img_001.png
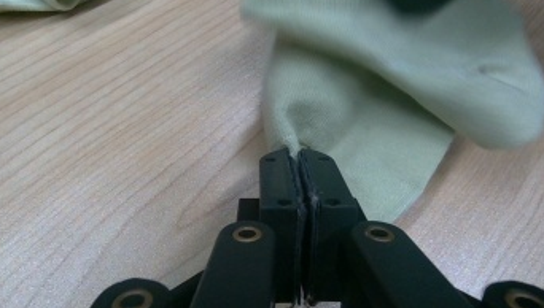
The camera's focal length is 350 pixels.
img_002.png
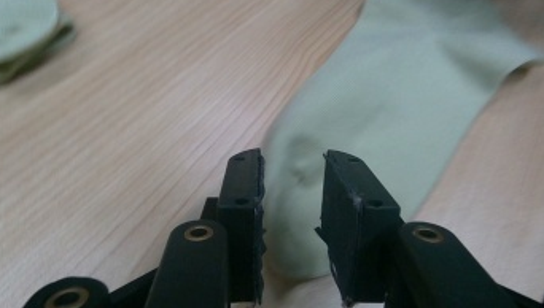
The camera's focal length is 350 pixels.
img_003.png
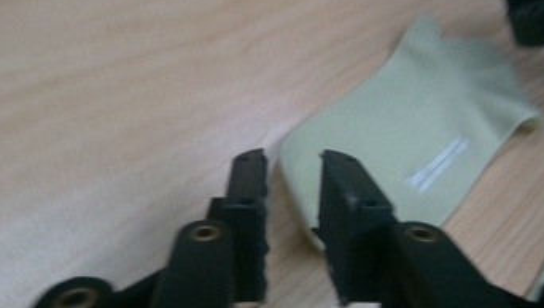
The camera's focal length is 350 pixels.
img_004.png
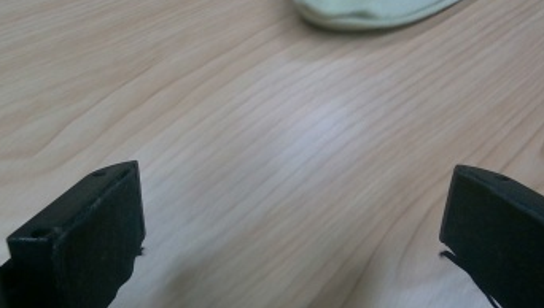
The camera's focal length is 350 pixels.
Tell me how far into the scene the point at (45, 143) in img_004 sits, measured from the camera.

0.133 m

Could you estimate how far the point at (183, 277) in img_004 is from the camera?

0.112 m

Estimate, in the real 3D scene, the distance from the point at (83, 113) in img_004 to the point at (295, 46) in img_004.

0.100 m

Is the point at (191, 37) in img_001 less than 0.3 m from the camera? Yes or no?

Yes

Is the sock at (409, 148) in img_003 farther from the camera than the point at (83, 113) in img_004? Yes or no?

Yes

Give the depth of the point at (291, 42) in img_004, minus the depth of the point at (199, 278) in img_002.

0.113 m

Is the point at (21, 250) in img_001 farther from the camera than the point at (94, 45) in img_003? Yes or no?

No

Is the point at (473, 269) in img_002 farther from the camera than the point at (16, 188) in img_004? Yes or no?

No

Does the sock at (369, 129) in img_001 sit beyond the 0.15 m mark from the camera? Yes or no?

No

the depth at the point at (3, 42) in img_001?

0.137 m

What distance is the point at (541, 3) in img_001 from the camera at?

0.181 m

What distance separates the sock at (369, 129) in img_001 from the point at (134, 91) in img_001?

0.087 m

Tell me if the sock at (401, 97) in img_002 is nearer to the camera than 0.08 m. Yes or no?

No

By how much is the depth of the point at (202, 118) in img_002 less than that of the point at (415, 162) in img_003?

0.034 m

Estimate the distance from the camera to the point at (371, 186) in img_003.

0.086 m

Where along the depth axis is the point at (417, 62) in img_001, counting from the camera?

0.106 m

